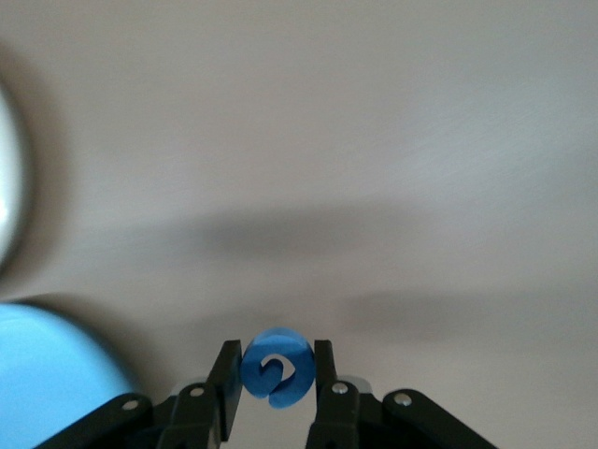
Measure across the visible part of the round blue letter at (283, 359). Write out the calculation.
Physical size ≈ 2.9 cm
Edges: (261, 398), (298, 333)
Apparent size = √((298 − 261)² + (398 − 333)²) = 75 px
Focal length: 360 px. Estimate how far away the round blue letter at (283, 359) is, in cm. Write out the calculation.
Distance from the camera = focal length × physical size ÷ apparent size = 360 × 2.9 ÷ 75 = 13.9 cm
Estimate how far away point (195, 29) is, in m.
0.224
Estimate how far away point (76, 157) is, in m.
0.243
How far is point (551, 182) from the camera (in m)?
0.197
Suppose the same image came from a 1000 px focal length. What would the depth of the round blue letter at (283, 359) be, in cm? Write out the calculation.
Distance from the camera = focal length × physical size ÷ apparent size = 1000 × 2.9 ÷ 75 = 38.7 cm
